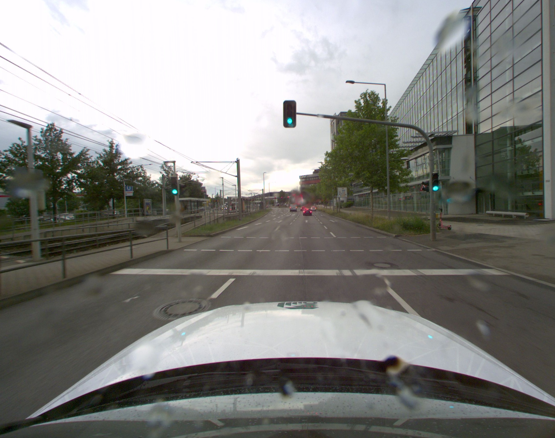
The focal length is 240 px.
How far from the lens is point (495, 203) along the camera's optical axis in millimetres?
25379

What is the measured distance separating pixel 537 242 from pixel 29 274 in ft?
49.6

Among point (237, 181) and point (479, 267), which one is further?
point (237, 181)

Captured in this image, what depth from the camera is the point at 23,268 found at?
4752 mm

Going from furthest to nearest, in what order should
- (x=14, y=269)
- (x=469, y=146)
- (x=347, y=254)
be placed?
1. (x=469, y=146)
2. (x=347, y=254)
3. (x=14, y=269)

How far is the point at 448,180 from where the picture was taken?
89.0 feet

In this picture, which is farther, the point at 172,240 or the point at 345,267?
the point at 172,240

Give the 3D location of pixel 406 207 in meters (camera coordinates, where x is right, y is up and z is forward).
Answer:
(20.55, 1.80, 37.53)

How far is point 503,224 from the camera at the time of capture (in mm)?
14511

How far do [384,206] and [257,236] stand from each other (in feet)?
135

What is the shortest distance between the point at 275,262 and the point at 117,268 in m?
4.11

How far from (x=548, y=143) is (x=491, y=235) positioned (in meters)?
14.0

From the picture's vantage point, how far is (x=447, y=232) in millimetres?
12217

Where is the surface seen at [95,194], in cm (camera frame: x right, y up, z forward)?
(-2916, 389, 4152)

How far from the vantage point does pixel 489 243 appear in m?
8.57

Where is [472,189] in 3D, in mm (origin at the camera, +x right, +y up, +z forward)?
(19657, 2965, 23256)

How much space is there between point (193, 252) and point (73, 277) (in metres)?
3.87

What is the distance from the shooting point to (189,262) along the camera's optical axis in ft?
24.5

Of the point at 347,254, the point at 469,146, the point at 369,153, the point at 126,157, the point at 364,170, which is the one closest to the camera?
the point at 347,254

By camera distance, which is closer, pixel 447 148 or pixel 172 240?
pixel 172 240

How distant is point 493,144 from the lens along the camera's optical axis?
25.1 meters

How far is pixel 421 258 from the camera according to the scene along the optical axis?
285 inches

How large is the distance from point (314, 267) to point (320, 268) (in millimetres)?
168
